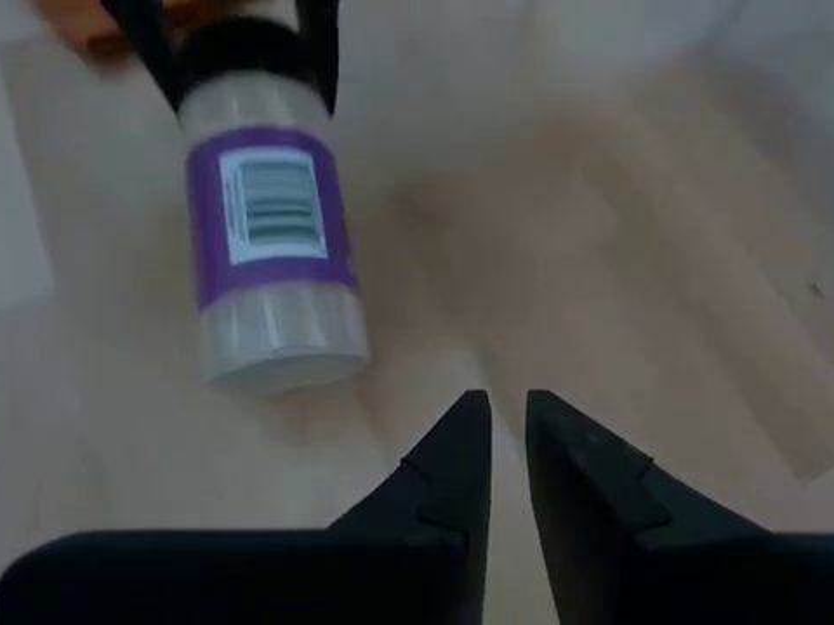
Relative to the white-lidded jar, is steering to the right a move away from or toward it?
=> away from
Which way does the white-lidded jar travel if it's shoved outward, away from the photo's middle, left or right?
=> left
